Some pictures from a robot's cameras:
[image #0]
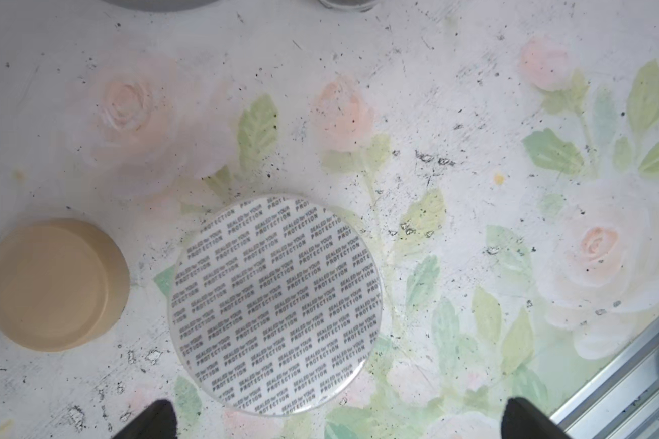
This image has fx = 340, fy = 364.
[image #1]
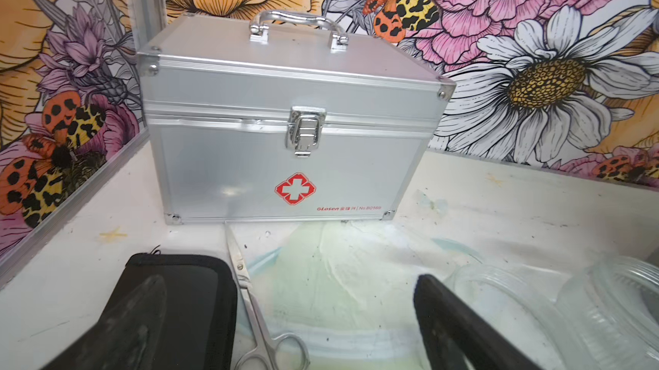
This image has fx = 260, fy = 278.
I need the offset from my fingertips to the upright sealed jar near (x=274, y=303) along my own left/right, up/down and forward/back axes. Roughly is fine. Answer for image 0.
3 cm left, 0 cm up, 4 cm forward

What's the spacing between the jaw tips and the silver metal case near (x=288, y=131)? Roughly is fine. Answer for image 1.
about 13 cm

